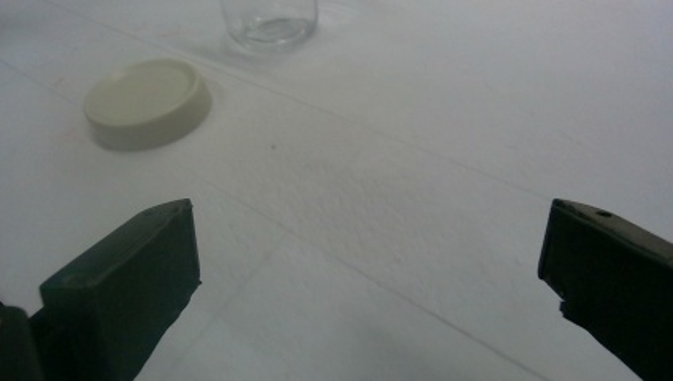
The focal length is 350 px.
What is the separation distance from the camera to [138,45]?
1.070ft

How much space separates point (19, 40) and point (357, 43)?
336 millimetres

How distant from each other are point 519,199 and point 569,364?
0.276 ft

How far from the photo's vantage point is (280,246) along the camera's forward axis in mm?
181

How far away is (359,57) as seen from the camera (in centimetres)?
29.1

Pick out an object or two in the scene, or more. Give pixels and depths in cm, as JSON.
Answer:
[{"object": "lid", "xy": [148, 100], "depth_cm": 24.0}]

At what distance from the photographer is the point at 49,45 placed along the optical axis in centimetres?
33.3

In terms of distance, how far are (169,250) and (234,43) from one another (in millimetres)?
296

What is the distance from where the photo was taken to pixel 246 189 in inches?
8.15

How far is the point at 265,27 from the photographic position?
33.6cm

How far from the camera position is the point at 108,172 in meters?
0.22

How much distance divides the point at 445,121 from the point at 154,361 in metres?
0.21

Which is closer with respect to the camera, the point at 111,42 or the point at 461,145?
the point at 461,145

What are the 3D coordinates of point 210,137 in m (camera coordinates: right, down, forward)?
(-0.087, -0.036, 0.238)

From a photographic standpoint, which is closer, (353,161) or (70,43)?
(353,161)

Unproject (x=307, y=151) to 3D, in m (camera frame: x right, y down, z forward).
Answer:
(-0.019, -0.025, 0.224)

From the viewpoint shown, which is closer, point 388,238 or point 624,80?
point 388,238

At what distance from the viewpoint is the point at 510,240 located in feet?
0.58
